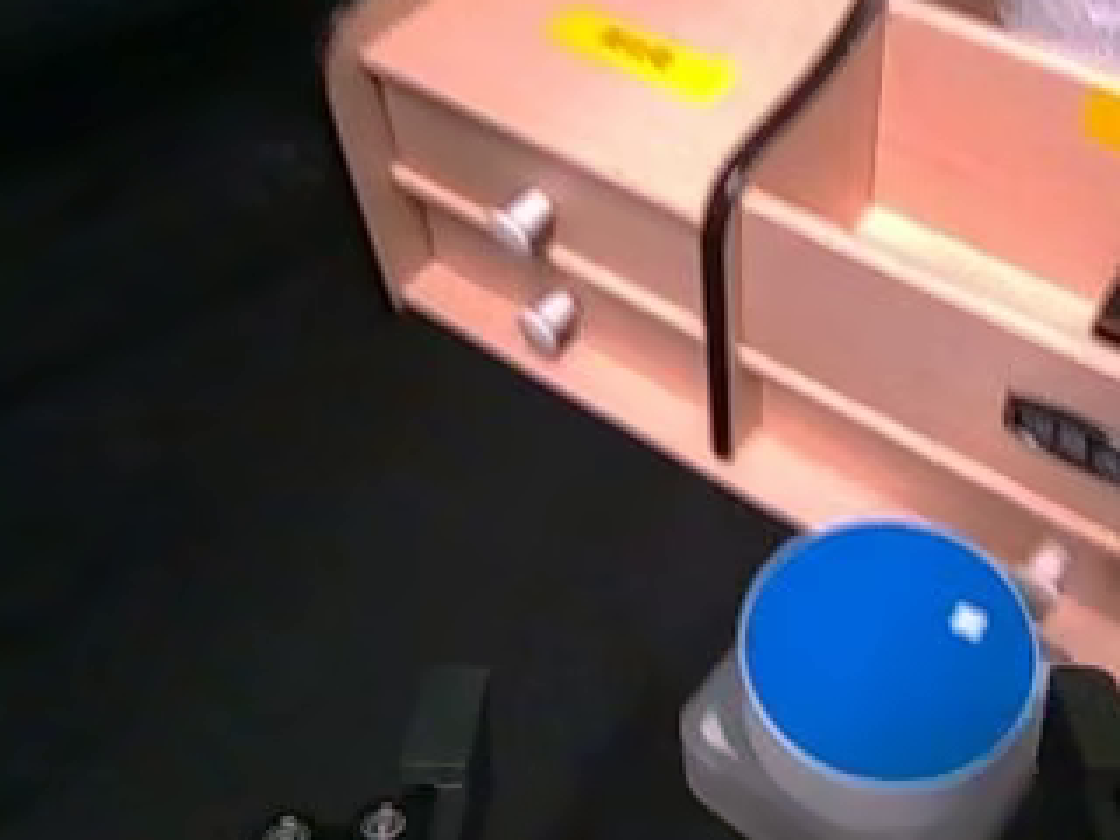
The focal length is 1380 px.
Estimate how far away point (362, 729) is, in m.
0.297
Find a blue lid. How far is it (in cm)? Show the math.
Location: (890, 652)
Opposite edges: (740, 652), (1037, 652)
Apparent size = 1037 − 740 = 297 px
Actual size ≈ 5.3 cm
Distance = focal length × actual size ÷ apparent size = 1380 × 5.3 ÷ 297 = 24.6 cm
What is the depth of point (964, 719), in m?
0.237
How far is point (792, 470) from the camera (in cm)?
33.4
